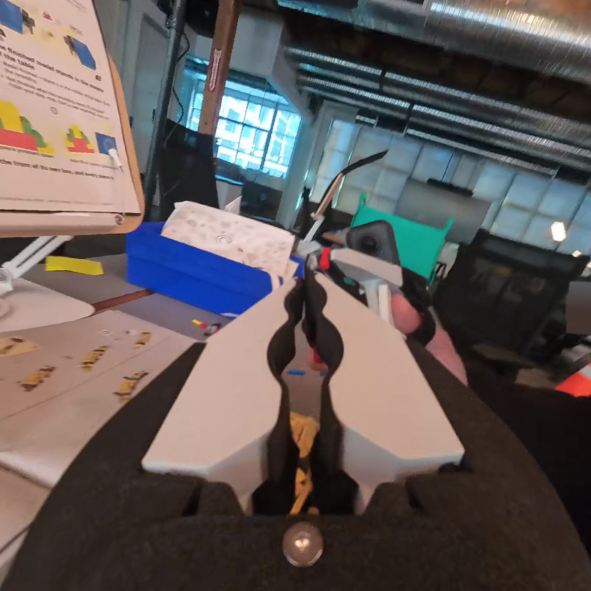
Input: Does the gap between the lens and the spot at pixel <98, 312> exceed 200 mm?
Output: yes
Input: What distance is there between the spot at pixel <26, 124> and the spot at pixel <98, 312>? Reply in plain English.
Output: 229 mm or so.
Input: checking depth order, the spot at pixel <50, 376> or the spot at pixel <157, 436> nearer the camera? Reply in plain English.
Output: The spot at pixel <157, 436> is closer.
Input: Need the farther of the spot at pixel <3, 55> and the spot at pixel <500, 495> from the camera. Reply in plain English.
Output: The spot at pixel <3, 55> is the farther one.
